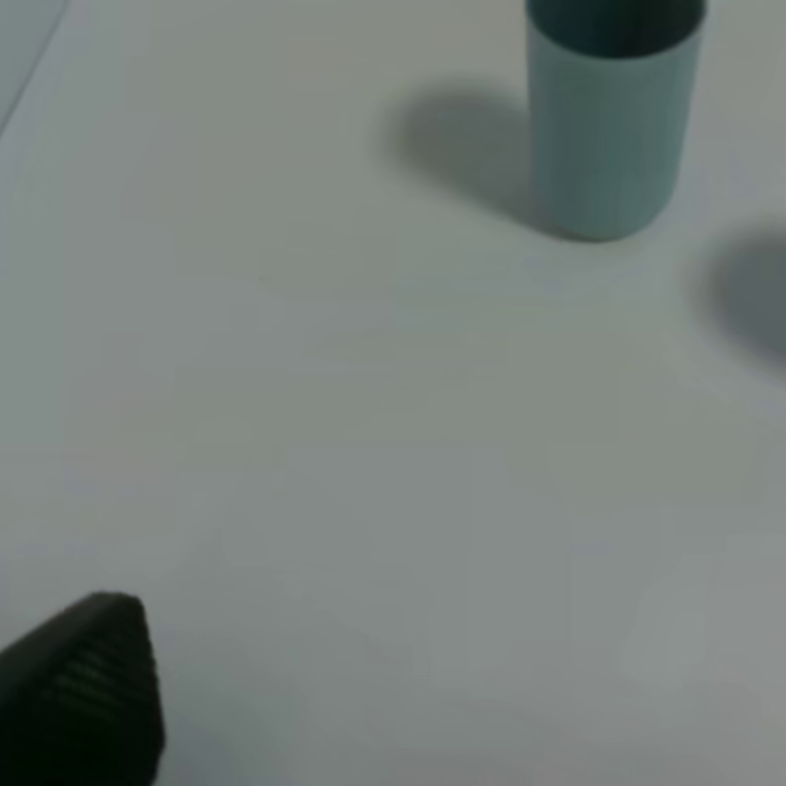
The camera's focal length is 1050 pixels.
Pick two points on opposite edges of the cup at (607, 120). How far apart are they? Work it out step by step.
Actual size ≈ 5.9 cm
Endpoints: (532, 120), (686, 120)
Apparent size = 686 - 532 = 154 px
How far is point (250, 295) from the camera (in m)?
0.432
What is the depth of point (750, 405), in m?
0.398
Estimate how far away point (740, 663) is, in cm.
34.3
